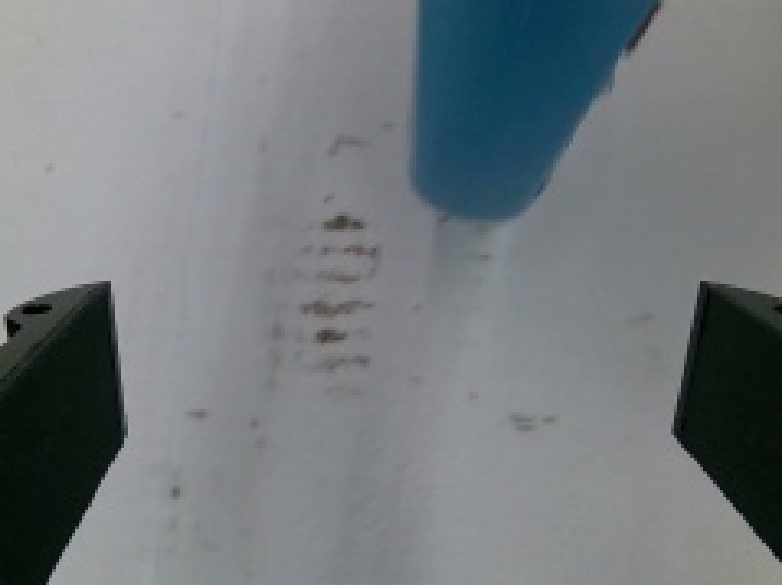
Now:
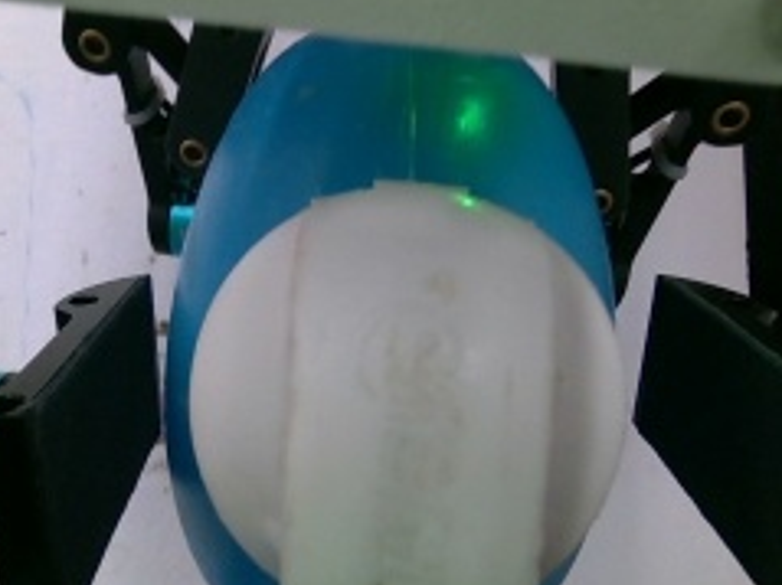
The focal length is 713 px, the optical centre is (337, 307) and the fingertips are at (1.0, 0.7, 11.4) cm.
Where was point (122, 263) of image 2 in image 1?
[300, 152]
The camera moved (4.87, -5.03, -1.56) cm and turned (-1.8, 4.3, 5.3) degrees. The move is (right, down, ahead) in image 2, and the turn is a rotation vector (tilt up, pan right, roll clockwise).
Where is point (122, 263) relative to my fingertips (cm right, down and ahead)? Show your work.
Same point in image 1: (300, 152)
Lens distortion: small
With the camera's turn undone = (300, 152) rotated by (1.8, -4.3, -5.3) degrees = (230, 134)
Shift in y = 134 - 263 = -129 px
Pixels from centre = 134 - 307 = -173 px
Depth = (focal length × move down - pixels from centre × move ahead) / shift = (713 × (-5.03) - (-173) × (-1.56)) / (-129) = (-3586.39 - 269.88) / (-129) = -3856.27 / (-129) = 29.9 cm
Right of the camera = (x - centre x) × depth / focal length = (122 - 337) × 29.9 / 713 = -9.0 cm
Down from the camera = (y - centre y) × depth / focal length = (263 - 307) × 29.9 / 713 = -1.8 cm
From the fingertips = (right, down, depth) - fingertips = (-9.0, -1.8, 29.9) - (1.0, 0.7, 11.4) = (-10.0, -2.5, 18.5) cm
If I closed now, would that point be between the fingertips? no
